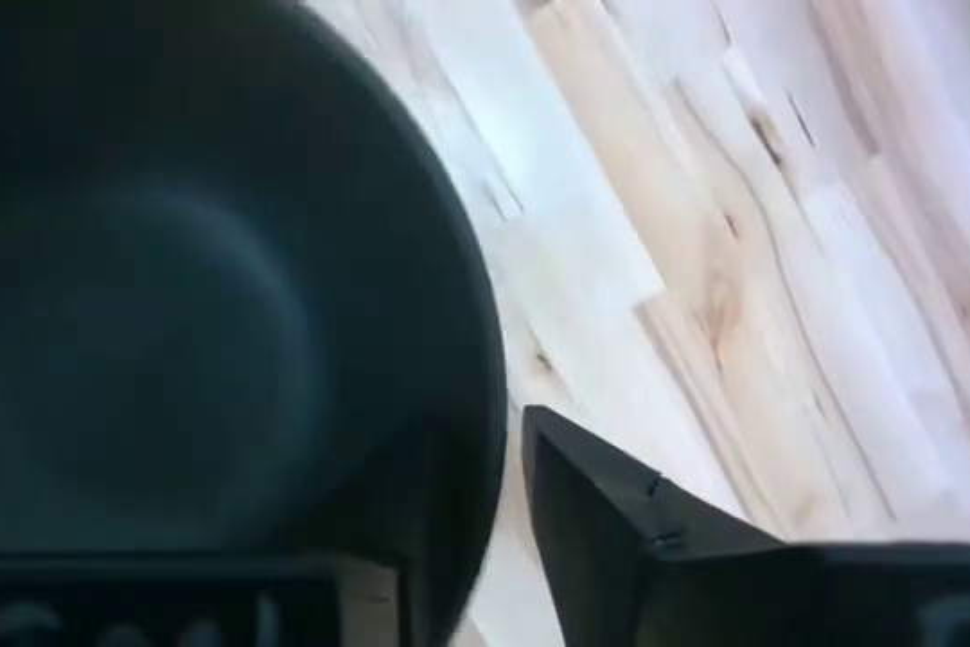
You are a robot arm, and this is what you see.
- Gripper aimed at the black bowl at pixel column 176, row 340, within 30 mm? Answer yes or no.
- No
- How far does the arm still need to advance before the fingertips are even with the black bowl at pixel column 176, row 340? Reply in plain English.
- In the pointing direction, the distance still to close between the jaws and the black bowl at pixel column 176, row 340 is 2 in.
